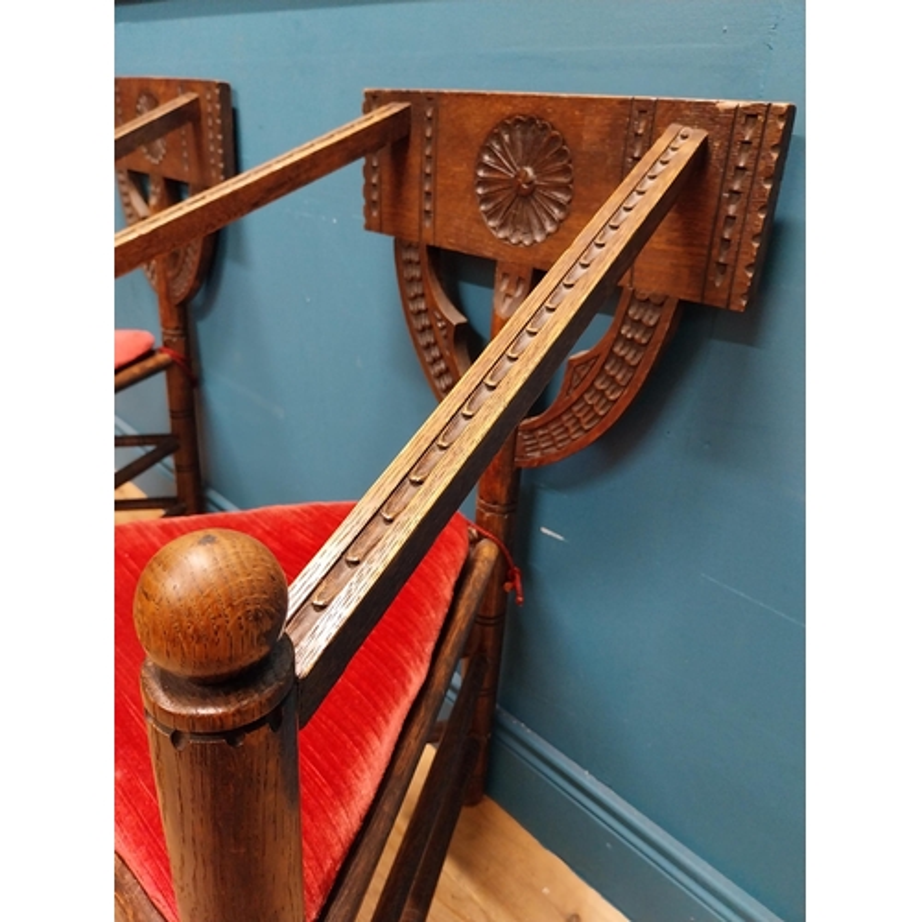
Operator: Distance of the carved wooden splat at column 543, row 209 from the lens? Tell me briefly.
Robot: Close to 105.0 cm.
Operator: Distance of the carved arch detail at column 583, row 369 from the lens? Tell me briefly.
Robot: Close to 107.2 cm.
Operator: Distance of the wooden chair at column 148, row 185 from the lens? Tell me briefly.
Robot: Close to 168.7 cm.
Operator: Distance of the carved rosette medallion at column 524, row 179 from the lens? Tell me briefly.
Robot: Close to 104.9 cm.
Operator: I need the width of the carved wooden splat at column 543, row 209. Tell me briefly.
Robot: 36.2 cm, roughly.
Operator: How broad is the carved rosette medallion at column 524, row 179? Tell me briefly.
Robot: About 8.7 cm across.
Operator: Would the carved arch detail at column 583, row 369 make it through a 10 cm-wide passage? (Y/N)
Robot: N
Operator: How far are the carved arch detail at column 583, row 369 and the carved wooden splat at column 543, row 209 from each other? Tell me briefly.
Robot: Looks like 15.1 cm.
